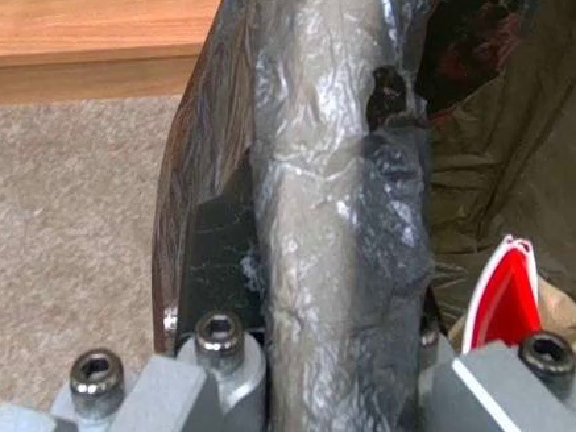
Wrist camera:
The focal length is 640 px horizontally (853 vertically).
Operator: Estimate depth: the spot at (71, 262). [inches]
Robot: Looks like 23.2 inches.
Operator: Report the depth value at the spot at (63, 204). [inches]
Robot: Approximately 24.4 inches.
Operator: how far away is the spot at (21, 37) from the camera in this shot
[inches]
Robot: Somewhere near 24.8 inches.
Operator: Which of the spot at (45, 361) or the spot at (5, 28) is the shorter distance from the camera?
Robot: The spot at (45, 361) is closer.
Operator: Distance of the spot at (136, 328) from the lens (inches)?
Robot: Estimated at 22.2 inches.
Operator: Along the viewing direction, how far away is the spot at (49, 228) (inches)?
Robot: Maybe 23.8 inches.
